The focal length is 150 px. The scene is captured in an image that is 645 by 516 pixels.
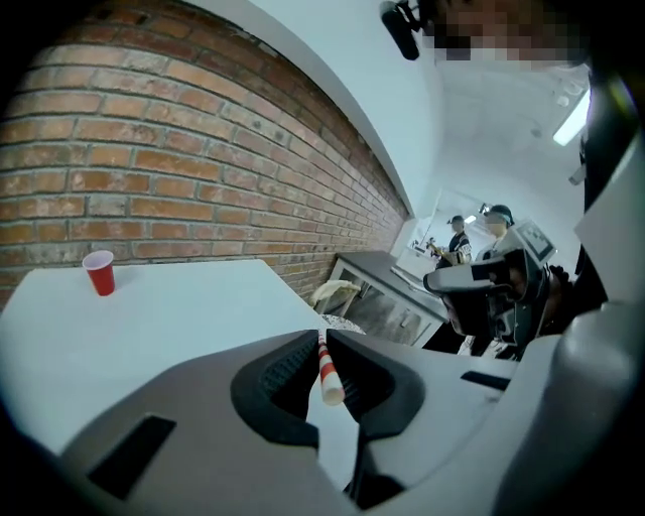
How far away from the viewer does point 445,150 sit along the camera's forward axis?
6.330ft

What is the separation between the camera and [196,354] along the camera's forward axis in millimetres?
199

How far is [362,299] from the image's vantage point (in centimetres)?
224.8

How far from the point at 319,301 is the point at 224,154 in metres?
1.20

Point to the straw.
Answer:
(328,375)

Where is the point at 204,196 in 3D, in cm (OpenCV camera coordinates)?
(-34.9, -17.5, 37.0)

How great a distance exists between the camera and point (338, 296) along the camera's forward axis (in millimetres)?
1665

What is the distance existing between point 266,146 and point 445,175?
9.868 feet

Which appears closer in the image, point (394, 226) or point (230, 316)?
point (230, 316)

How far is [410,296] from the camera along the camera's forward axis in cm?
82.8

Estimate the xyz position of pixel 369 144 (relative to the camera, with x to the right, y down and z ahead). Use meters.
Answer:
(0.264, -0.618, 0.722)

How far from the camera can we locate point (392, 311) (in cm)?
219.0

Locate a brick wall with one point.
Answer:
[182,131]

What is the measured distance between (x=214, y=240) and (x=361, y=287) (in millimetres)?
2145

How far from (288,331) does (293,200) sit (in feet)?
1.67

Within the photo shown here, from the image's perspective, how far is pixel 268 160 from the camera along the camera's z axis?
46.4 centimetres

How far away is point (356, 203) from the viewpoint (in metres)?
1.01

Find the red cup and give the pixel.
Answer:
(99, 272)

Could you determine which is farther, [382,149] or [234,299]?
[382,149]
